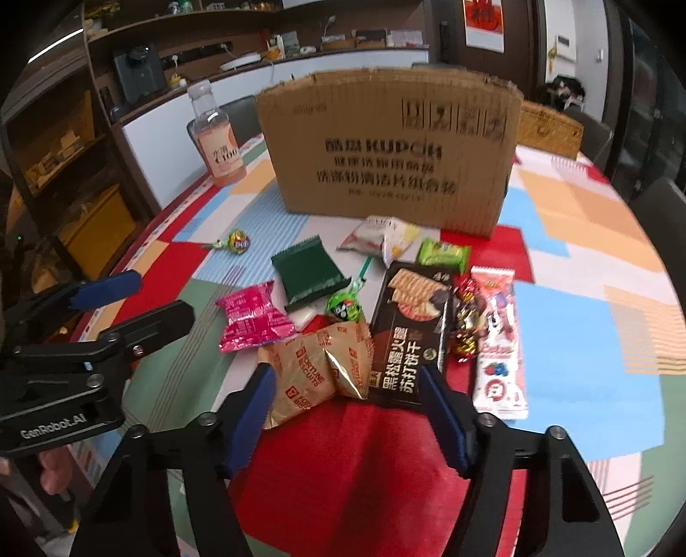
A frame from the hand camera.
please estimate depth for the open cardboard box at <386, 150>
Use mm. 199 millimeters from the camera.
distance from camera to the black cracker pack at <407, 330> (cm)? 17.2 centimeters from the camera.
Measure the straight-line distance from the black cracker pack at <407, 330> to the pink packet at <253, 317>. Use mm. About 107 millimeters apart.
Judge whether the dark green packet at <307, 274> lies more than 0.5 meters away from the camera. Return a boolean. False
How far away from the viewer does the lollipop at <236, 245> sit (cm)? Close to 25.6 centimeters.
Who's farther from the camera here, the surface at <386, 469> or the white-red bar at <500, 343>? the white-red bar at <500, 343>
